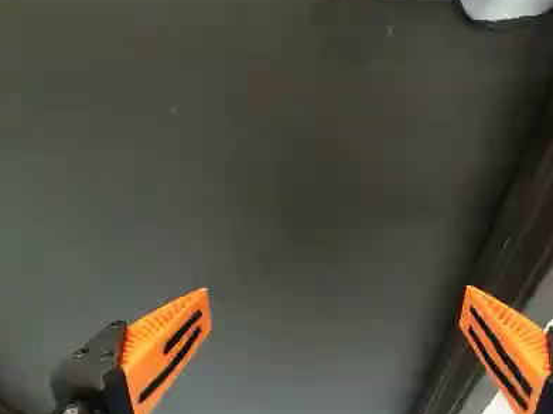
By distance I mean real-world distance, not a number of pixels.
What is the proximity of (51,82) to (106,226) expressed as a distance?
6.38 inches

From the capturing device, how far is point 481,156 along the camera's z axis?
0.300 m

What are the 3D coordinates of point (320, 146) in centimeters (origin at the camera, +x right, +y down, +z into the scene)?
(4.3, -5.8, 32.3)

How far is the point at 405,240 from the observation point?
372 millimetres

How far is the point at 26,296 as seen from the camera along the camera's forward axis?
1.733 ft

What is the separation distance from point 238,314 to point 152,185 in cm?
22.3

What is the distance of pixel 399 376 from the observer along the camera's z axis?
547 mm

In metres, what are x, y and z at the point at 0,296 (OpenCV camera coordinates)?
(-0.391, 0.129, 0.536)

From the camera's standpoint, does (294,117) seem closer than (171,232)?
Yes

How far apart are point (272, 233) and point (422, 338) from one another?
0.292 m

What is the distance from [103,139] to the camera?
35.2cm

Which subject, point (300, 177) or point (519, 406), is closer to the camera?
point (519, 406)

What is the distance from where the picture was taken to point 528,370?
0.107 meters

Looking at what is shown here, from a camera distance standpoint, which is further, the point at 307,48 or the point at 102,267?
the point at 102,267

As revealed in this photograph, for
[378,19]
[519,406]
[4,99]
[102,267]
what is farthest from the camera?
[102,267]

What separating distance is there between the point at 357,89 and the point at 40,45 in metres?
0.263

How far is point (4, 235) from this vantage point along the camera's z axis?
17.79 inches

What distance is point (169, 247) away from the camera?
1.400 ft

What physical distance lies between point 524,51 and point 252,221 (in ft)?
0.978

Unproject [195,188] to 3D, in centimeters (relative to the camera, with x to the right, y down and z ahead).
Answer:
(-8.2, -1.8, 37.0)

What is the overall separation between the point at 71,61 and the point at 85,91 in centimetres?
2.4

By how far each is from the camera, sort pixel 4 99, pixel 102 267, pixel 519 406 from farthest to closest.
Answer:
pixel 102 267
pixel 4 99
pixel 519 406

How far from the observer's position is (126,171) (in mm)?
371
